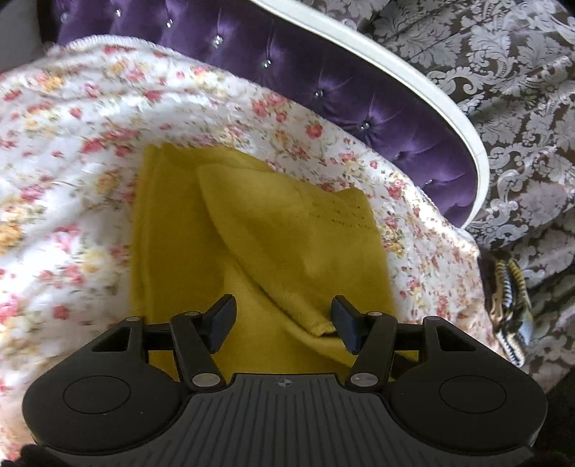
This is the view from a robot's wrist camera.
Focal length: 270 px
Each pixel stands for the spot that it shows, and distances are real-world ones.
Operator: Please compute the straight-line distance between point <117, 166> and point <132, 87>. Tell me briefly.
Robot: The distance of point <117, 166> from point <132, 87> is about 5.1 in.
Operator: Please compute the straight-line distance between point <324, 422> and point <307, 122>. Tell me briefly.
Robot: The distance of point <324, 422> from point <307, 122> is about 14.6 in.
Operator: Please compute the straight-line distance between point <389, 107> and point <328, 26>. Tell me briefly.
Robot: The distance of point <389, 107> from point <328, 26> is about 6.7 in.
